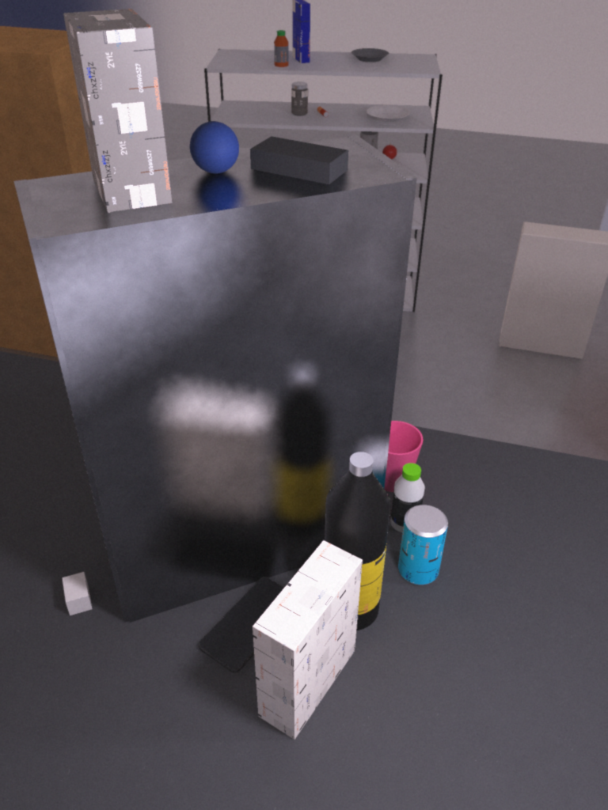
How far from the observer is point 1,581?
3.804 ft

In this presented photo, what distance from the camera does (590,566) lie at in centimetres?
118.9

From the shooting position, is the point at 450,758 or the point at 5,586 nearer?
the point at 450,758

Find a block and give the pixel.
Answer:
(77, 593)

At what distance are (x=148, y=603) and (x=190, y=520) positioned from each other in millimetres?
171

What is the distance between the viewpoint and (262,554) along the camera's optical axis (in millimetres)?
1128

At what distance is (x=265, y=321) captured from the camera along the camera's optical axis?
87.1 centimetres

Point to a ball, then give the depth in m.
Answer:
(214, 147), 0.806 m

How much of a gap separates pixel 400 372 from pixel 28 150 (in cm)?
150.5

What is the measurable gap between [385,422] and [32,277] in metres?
1.984

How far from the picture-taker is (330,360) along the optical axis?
0.947 meters

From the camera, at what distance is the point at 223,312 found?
0.840m

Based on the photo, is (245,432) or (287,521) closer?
(245,432)

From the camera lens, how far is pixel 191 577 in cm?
109.4

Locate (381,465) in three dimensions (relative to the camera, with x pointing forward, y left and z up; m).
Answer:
(1.113, -0.119, -0.093)

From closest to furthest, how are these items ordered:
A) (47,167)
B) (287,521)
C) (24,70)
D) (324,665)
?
1. (324,665)
2. (287,521)
3. (24,70)
4. (47,167)

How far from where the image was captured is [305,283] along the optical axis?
33.90 inches

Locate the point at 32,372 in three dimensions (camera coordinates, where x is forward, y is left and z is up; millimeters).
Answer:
(1607, 602, 73)

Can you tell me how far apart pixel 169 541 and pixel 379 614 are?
13.59 inches
